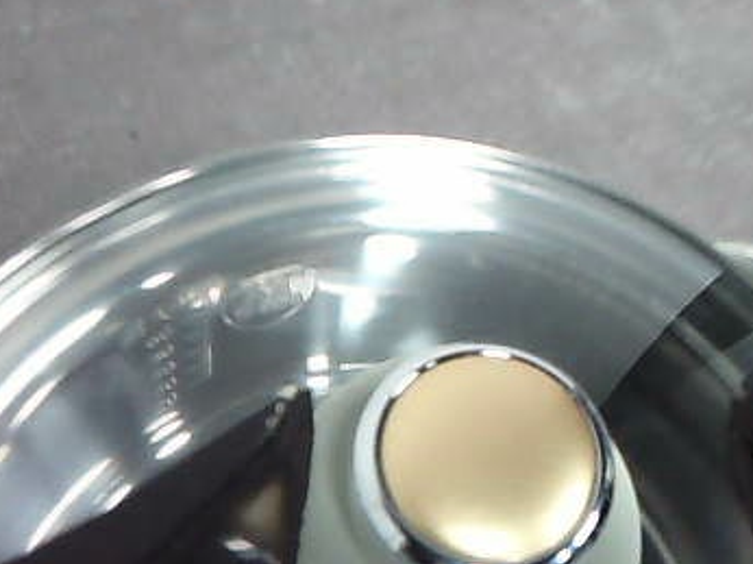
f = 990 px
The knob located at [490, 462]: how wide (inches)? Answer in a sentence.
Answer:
In reality, the knob located at [490, 462] is 1.6 in wide.
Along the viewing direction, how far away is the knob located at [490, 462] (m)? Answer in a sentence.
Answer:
The estimated depth of the knob located at [490, 462] from the camera is 0.167 m.
